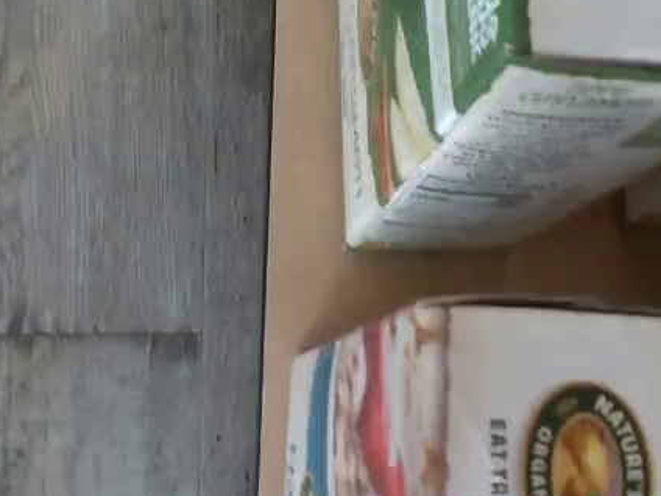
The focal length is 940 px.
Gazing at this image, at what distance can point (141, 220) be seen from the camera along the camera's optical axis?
0.434 metres

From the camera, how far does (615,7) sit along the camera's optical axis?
0.165 m

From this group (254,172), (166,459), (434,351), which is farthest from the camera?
(254,172)

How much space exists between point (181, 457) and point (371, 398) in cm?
24.1

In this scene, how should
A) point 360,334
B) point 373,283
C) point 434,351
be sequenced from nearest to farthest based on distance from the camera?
point 434,351 < point 360,334 < point 373,283

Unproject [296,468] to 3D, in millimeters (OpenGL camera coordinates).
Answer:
(-10, -66, -283)

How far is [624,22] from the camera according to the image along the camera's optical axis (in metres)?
0.165

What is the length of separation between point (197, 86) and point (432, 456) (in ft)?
1.081

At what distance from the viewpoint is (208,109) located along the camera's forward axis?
1.467ft

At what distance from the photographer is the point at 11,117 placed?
43.8 cm

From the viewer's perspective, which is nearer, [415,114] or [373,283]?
[415,114]

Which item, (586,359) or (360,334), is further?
(360,334)

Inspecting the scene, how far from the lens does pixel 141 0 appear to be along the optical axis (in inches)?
17.86

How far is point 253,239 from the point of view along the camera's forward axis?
43.8 cm

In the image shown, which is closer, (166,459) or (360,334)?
(360,334)

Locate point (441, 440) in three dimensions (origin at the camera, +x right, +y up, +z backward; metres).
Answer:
(0.018, -0.030, -0.148)

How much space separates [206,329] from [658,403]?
11.69 inches

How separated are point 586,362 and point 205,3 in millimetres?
349

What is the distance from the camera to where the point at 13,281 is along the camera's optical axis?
42.4 cm

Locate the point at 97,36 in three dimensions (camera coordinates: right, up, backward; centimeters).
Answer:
(-11.0, 9.9, -44.9)

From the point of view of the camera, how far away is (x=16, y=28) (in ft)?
1.463

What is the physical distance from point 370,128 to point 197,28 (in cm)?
19.6
